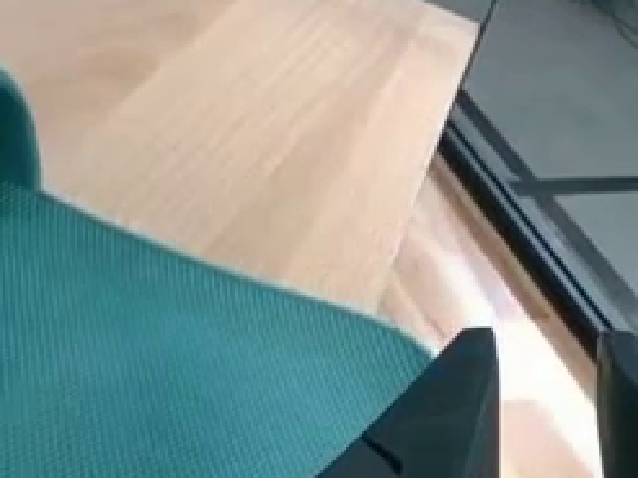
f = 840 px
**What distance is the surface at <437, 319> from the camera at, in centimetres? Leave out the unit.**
48.5

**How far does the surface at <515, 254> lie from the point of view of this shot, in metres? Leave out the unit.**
0.546

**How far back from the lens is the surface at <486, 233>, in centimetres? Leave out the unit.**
55.8

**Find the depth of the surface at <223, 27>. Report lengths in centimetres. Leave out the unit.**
39.8

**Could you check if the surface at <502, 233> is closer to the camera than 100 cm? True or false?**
true

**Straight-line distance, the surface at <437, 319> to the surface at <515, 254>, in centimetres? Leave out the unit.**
9.4

